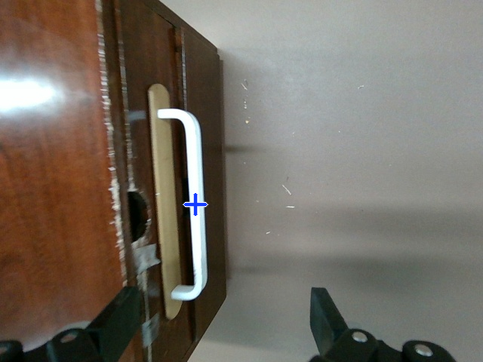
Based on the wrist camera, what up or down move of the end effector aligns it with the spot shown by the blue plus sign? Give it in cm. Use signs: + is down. -4.0
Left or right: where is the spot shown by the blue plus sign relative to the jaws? left
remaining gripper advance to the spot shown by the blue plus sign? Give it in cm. 7.6
